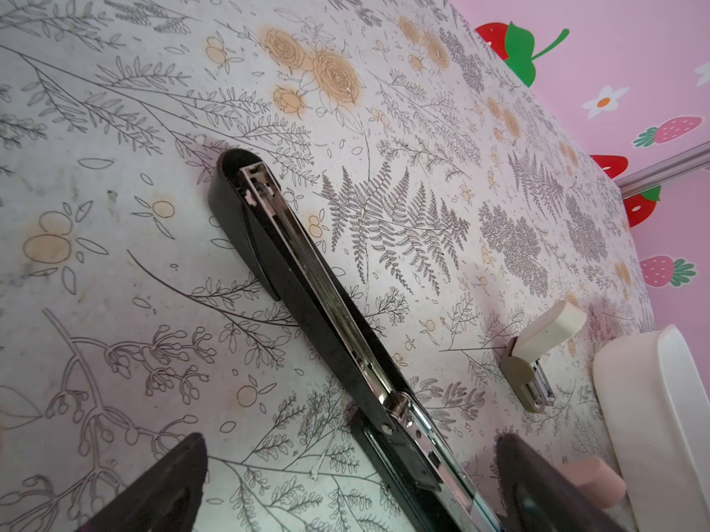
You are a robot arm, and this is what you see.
**From this vantage point, how far off is the spot at pixel (256, 489) in cm?**
12.9

**Is the spot at pixel (153, 330) nearer the camera than the spot at pixel (608, 407), or is it the reverse?**
spot at pixel (153, 330)

**Which is farther from the spot the photo was taken from, the spot at pixel (681, 467) or the spot at pixel (15, 306)?**
spot at pixel (681, 467)

